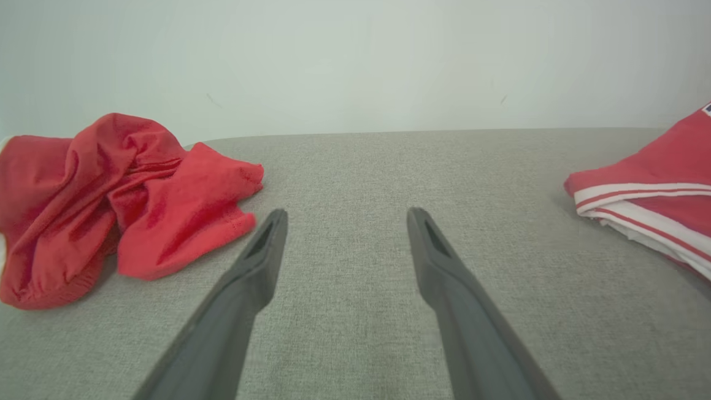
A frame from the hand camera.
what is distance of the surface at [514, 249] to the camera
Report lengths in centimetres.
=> Its depth is about 23.5 centimetres.
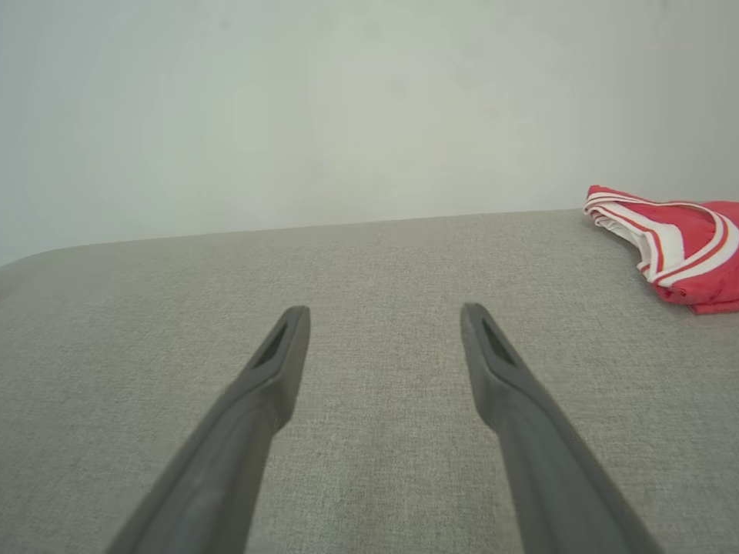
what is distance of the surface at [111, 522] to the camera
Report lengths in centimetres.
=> Its depth is about 18.0 centimetres.
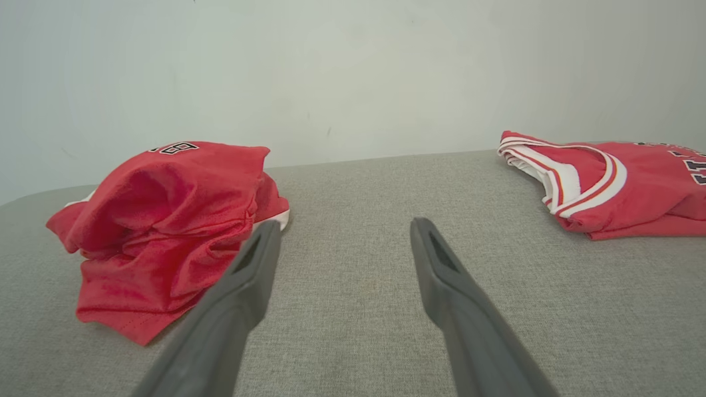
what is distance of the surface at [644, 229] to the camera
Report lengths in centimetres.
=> Its depth is about 24.0 centimetres.
